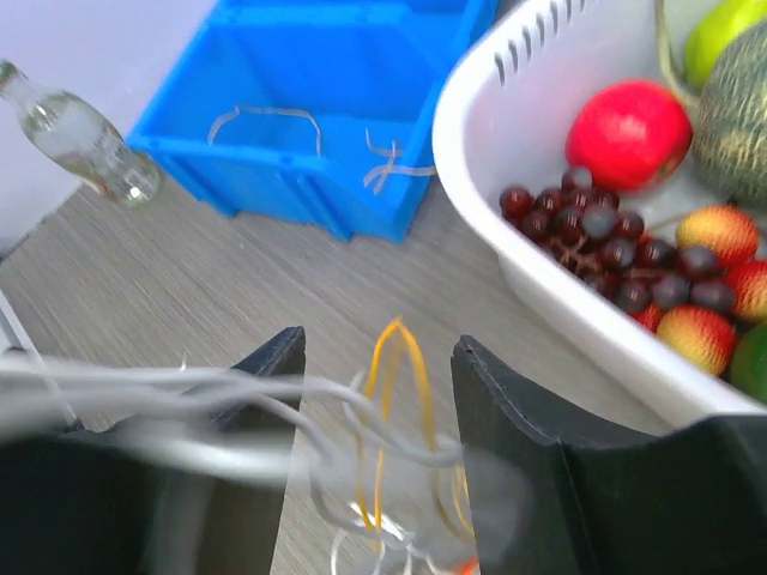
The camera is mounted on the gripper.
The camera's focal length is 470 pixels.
If the robot's rightward approach in the camera view was meant to end in line with the small bottle at pixel (x=62, y=125), which error did it make, overshot or stopped short?
[1] overshot [2] stopped short
Answer:
[1] overshot
Does the right side of the frame lie nearer to the small bottle at pixel (x=62, y=125) than the left side does?
[1] no [2] yes
Answer:
[1] no
